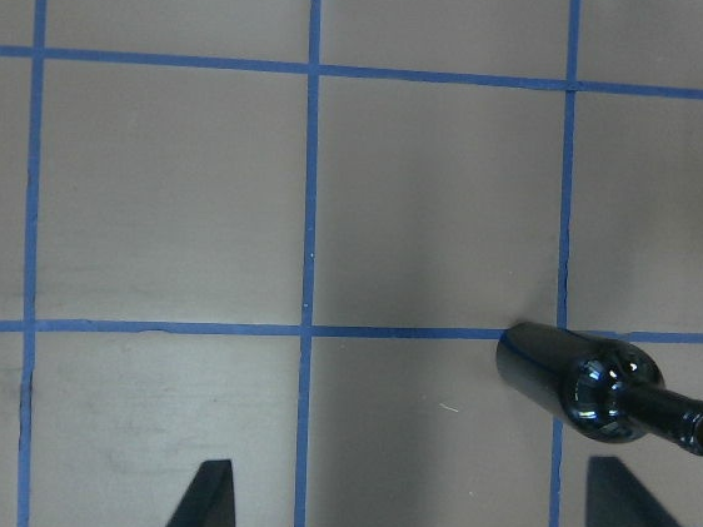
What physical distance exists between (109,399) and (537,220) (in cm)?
42.3

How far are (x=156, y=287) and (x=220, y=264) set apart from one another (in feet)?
0.195

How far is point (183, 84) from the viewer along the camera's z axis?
52.1 centimetres

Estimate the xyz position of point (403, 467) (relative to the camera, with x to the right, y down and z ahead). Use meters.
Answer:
(0.048, 0.189, 0.538)

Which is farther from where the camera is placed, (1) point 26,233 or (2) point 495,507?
(2) point 495,507

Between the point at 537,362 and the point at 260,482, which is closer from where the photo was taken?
the point at 537,362

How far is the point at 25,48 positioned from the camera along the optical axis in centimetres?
51.1

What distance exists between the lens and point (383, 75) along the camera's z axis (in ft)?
1.758

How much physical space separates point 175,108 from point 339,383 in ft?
0.948

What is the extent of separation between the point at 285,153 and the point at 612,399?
33.5 centimetres

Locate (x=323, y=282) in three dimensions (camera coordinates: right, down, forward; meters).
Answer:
(-0.026, 0.017, 0.532)

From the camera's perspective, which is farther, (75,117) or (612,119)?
(612,119)

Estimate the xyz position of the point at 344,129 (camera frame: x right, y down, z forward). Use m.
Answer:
(-0.006, -0.123, 0.533)

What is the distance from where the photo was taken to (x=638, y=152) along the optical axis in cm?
55.5

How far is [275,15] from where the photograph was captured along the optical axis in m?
0.528

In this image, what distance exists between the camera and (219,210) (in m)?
0.524

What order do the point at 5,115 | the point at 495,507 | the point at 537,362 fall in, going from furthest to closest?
the point at 495,507, the point at 5,115, the point at 537,362

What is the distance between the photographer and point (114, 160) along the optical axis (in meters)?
0.517

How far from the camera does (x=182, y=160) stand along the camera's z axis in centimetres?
52.2

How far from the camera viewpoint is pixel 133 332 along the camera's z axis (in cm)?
51.9

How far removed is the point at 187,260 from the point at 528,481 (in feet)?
1.242

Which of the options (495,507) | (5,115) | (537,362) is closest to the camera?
(537,362)

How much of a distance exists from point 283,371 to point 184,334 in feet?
0.309
